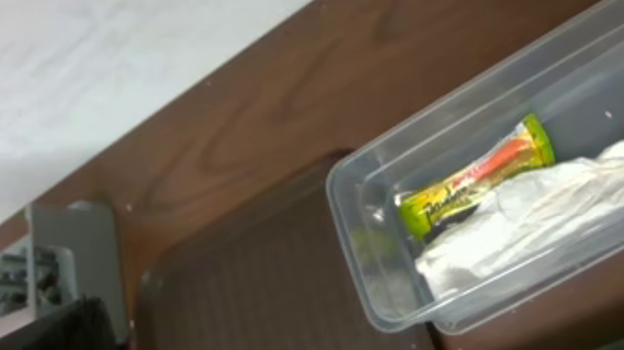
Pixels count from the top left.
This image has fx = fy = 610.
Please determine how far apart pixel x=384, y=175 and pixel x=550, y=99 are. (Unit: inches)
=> approx 5.9 inches
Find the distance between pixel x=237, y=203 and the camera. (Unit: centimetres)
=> 64.3 centimetres from the camera.
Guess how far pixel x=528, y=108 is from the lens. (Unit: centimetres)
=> Its depth is about 47.2 centimetres.
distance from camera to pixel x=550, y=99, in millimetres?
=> It's roughly 466 millimetres from the lens.
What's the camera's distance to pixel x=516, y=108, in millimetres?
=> 473 millimetres.
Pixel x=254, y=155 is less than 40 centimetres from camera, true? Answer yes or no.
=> No
